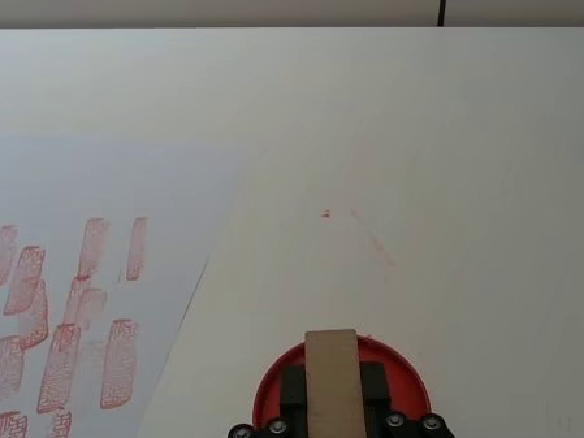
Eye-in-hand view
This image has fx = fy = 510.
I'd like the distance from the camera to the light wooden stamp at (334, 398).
Somewhere near 15.3 cm.
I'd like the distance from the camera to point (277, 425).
Somewhere near 14.5 cm.
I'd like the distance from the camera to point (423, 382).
Somewhere near 19.9 cm.
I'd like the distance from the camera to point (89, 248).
Somewhere near 26.5 cm.
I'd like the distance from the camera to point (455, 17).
Somewhere near 40.6 cm.
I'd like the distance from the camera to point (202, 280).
Somewhere near 24.6 cm.
